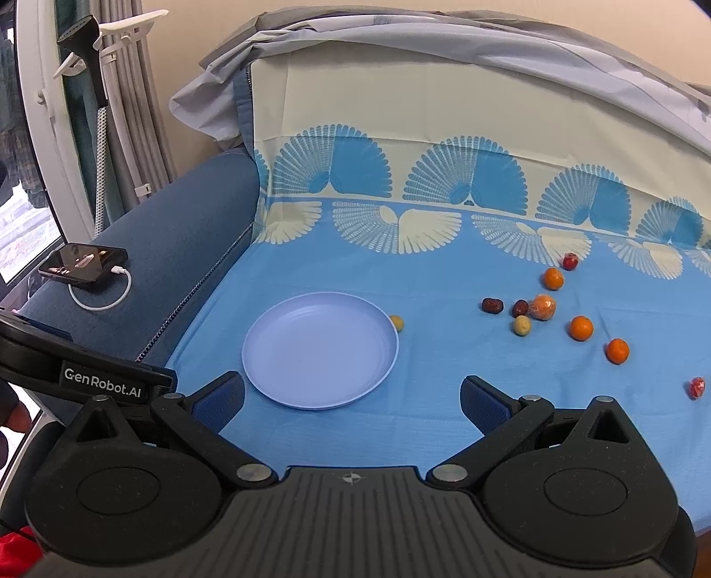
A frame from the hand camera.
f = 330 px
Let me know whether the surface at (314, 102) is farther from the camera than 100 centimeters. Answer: No
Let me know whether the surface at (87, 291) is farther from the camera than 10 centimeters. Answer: Yes
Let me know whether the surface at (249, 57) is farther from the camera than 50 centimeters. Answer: Yes
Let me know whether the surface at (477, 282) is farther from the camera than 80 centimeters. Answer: No
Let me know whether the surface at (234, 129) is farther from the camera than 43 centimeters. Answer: Yes
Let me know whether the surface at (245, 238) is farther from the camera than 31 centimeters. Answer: Yes
